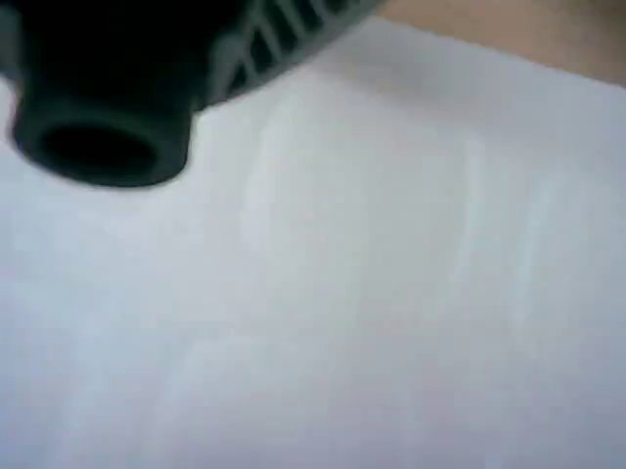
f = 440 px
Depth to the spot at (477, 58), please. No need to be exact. 20 centimeters
